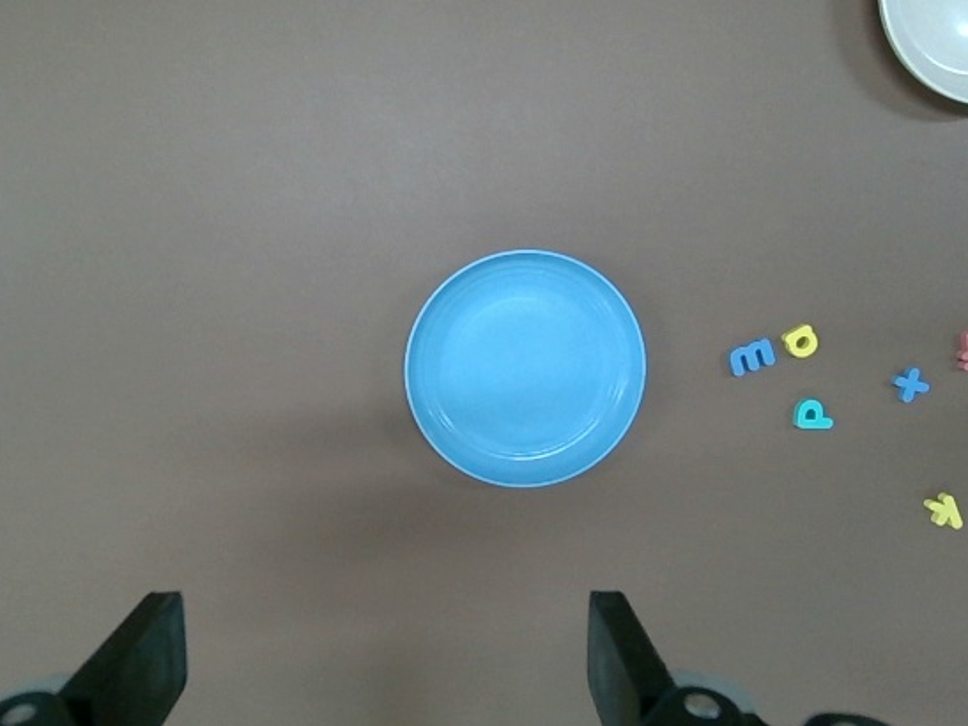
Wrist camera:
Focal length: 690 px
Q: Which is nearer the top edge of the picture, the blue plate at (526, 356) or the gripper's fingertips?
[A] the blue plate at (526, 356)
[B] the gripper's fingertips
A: A
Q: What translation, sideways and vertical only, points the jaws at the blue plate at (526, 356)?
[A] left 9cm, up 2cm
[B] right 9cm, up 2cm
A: B
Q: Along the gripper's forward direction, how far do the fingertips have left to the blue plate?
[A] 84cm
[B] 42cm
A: B
